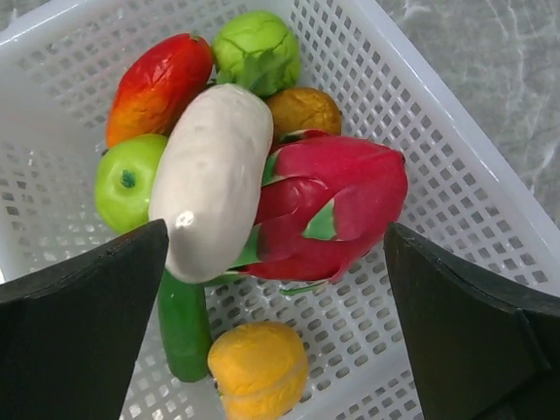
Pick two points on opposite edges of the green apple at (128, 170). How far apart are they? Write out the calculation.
Actual span ≈ 6.2 cm
Edge pixels: (114, 230), (137, 136)
Apparent span = √((137 − 114)² + (230 − 136)²) = 97 px
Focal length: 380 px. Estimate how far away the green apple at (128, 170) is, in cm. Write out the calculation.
Depth = focal length × actual span ÷ apparent span = 380 × 6.2 ÷ 97 = 24.3 cm
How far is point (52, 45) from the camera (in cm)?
25.2
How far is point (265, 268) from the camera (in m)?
0.218
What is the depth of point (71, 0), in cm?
24.4
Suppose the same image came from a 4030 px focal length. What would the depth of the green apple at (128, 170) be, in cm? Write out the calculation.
Depth = focal length × actual span ÷ apparent span = 4030 × 6.2 ÷ 97 = 257.6 cm
